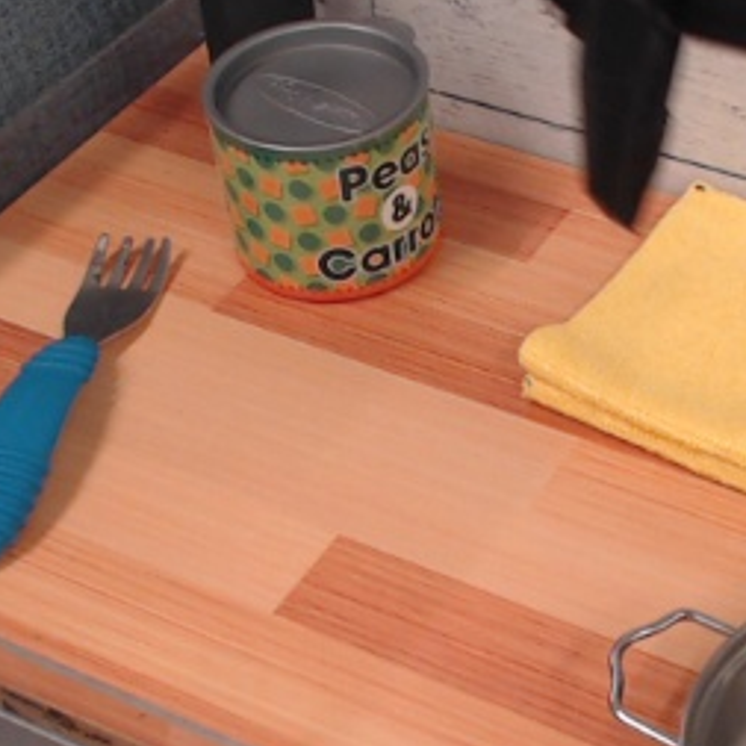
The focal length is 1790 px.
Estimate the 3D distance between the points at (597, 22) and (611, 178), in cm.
3.3
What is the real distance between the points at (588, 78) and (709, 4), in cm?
2.6
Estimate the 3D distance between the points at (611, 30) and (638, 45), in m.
0.005
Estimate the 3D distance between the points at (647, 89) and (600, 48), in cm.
1.2
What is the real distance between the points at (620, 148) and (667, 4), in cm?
3.2
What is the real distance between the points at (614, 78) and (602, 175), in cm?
2.2
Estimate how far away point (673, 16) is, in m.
0.325
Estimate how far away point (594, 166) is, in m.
0.348
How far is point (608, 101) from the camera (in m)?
0.336
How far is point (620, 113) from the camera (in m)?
0.337
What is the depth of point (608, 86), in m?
0.334
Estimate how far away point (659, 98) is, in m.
0.349
